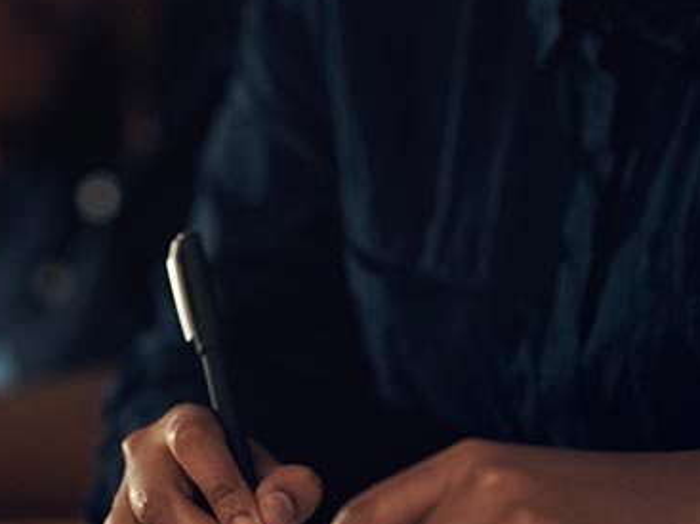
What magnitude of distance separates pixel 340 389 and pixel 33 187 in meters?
1.22

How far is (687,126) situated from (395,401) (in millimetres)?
275

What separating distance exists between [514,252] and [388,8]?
20 centimetres

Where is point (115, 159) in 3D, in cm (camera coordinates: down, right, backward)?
(-13, -29, -226)

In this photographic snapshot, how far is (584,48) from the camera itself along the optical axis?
107 cm

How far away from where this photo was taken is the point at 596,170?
1051mm

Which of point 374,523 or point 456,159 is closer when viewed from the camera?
point 374,523

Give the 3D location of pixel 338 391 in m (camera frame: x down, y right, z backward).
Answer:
(0.08, -0.01, -1.20)

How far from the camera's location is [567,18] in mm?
1070

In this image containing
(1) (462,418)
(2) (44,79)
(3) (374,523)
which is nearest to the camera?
(3) (374,523)

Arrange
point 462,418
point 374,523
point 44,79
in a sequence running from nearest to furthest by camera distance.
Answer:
point 374,523
point 462,418
point 44,79

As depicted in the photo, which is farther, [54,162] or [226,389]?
[54,162]

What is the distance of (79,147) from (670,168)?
1326 millimetres

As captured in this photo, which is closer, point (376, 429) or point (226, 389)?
point (226, 389)

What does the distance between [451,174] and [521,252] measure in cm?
7

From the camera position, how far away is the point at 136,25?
216 cm

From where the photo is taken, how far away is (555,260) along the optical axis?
3.49 feet

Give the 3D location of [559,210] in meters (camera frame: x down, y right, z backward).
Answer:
(-0.03, 0.12, -1.07)

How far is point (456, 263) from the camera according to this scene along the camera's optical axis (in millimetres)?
1102

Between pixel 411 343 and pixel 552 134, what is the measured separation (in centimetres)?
16

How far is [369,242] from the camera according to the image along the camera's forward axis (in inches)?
45.4

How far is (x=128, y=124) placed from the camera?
2229 mm

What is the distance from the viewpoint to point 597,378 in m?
1.04
